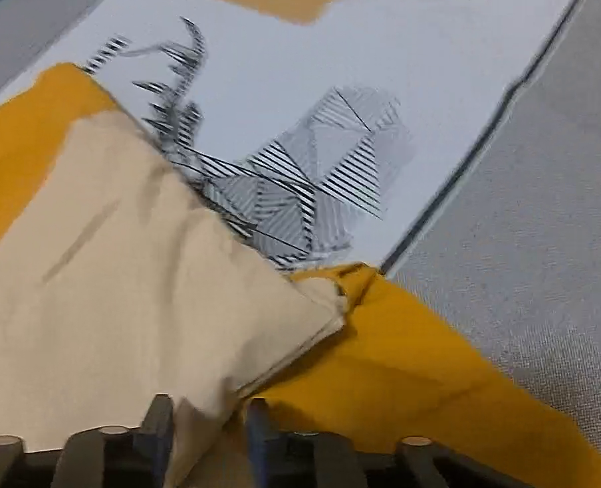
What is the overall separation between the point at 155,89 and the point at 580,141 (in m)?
0.246

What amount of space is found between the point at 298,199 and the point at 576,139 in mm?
148

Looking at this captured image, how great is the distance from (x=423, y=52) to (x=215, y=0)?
0.516ft

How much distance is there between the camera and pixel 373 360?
0.173 m

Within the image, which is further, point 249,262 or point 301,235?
point 301,235

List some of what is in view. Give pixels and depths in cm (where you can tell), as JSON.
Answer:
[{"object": "jacket", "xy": [82, 299]}, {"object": "yellow sleeve", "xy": [415, 378], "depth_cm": 16.9}]

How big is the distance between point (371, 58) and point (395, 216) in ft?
0.344

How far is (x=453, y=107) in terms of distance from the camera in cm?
24.5

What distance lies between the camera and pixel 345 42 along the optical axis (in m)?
0.280

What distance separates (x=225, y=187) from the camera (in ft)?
0.808

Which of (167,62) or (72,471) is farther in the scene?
(167,62)

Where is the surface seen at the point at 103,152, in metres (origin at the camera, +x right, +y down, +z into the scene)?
(-0.093, -0.045, 0.223)

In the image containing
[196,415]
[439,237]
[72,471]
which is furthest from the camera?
[439,237]

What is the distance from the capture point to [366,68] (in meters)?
0.267

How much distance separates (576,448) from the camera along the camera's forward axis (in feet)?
0.468

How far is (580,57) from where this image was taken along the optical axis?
0.812 feet

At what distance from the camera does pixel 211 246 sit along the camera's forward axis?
184mm

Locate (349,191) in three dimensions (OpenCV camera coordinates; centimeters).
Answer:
(2.3, -2.5, 23.2)
